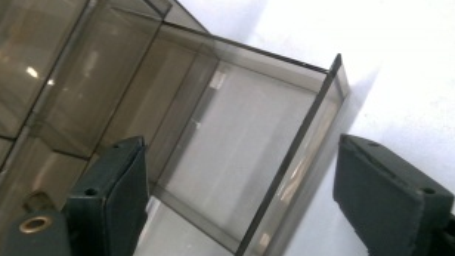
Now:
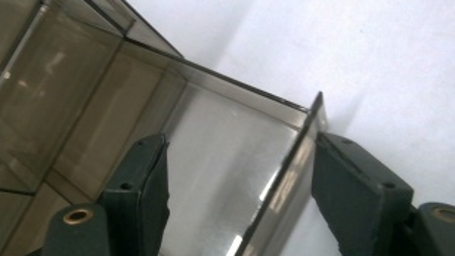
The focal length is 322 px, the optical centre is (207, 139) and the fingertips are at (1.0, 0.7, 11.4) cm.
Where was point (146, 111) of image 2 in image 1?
[181, 92]
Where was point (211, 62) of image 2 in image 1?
[242, 40]
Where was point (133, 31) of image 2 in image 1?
[170, 15]
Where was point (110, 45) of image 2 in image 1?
[148, 31]
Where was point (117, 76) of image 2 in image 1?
[152, 66]
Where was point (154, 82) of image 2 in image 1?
[187, 66]
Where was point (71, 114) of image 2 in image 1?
[112, 102]
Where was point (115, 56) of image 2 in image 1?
[152, 44]
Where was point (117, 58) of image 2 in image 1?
[153, 46]
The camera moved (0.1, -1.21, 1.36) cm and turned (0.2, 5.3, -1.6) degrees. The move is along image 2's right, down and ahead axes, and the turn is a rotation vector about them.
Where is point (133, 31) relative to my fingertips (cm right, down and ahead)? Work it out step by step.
Match in image 1: (170, 15)
Lens distortion: small
Corrected for the turn = (170, 15) rotated by (-0.2, -5.3, 1.6) degrees = (143, 13)
Shift in y = 13 − 31 = -18 px
Pixels from centre = 13 − 139 = -126 px
Depth = (focal length × move down − pixels from centre × move ahead) / shift = (322 × (-1.21) − (-126) × 1.36) / (-18) = (-389.62 − (-171.36)) / (-18) = -218.26 / (-18) = 12.1 cm
Right of the camera = (x − centre x) × depth / focal length = (133 − 207) × 12.1 / 322 = -2.8 cm
Down from the camera = (y − centre y) × depth / focal length = (31 − 139) × 12.1 / 322 = -4.1 cm
Offset = (right, down, depth) − fingertips = (-2.8, -4.1, 12.1) − (1.0, 0.7, 11.4) = (-3.8, -4.8, 0.7) cm
If I closed now, would that point be between the fingertips? no
